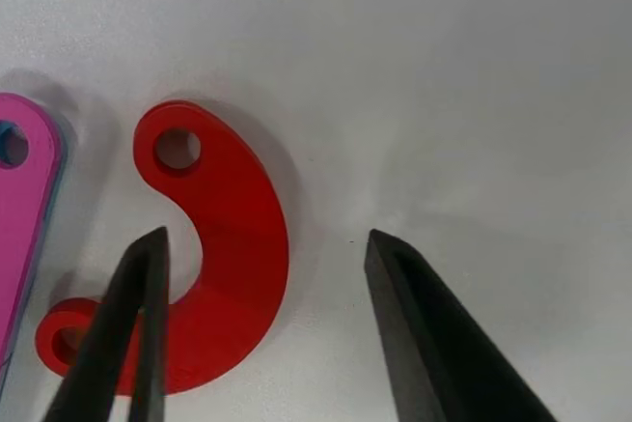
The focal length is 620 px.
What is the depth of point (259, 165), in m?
0.124
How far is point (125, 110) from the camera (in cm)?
12.8
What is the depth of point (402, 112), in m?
0.125
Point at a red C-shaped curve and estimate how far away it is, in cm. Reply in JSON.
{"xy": [219, 318], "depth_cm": 13.7}
